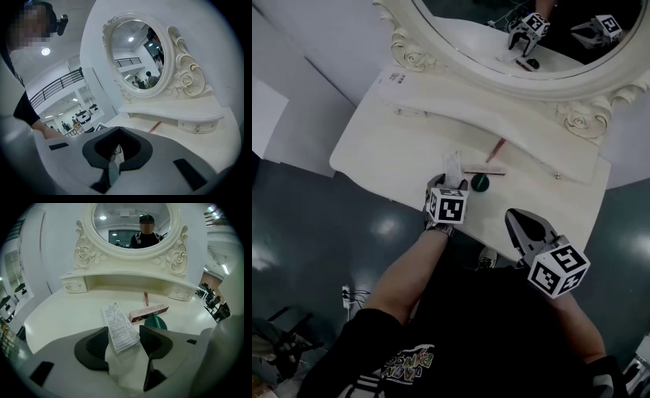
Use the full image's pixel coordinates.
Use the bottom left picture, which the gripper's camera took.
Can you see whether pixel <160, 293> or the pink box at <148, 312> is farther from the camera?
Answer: pixel <160, 293>
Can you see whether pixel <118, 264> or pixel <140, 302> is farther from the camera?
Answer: pixel <118, 264>
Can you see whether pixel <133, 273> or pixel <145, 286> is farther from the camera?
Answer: pixel <145, 286>
